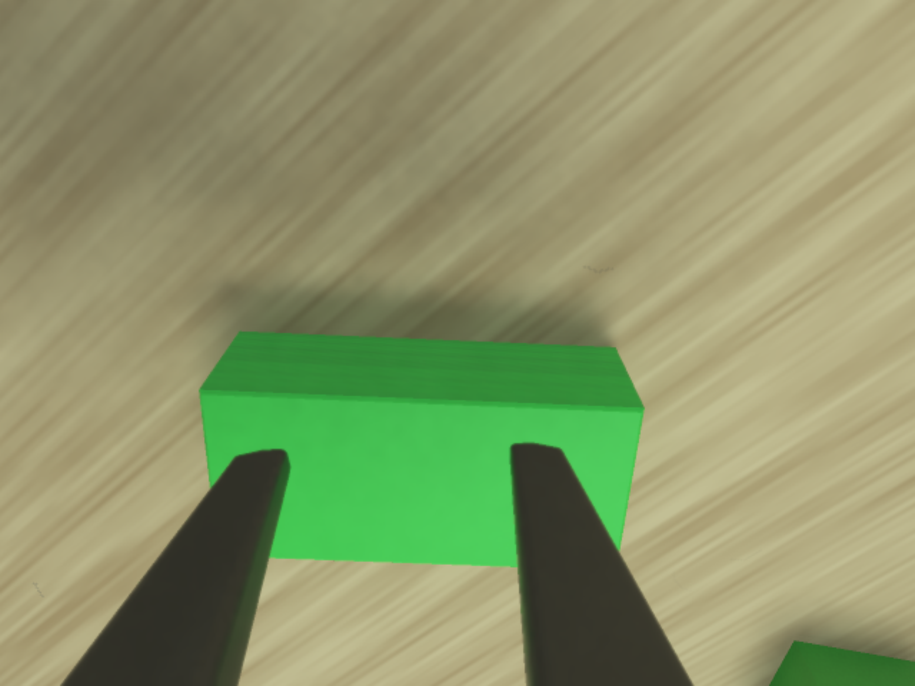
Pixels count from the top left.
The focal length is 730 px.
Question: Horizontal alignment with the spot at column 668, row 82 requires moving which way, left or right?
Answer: Right

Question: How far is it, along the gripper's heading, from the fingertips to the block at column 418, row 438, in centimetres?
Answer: Approx. 2.1 cm

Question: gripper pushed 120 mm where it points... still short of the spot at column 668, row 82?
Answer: No

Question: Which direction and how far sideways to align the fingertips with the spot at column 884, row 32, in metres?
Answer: Right by 0.073 m

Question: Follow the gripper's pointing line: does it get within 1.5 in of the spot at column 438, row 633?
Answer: No

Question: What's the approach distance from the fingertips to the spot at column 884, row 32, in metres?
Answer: Approx. 0.056 m

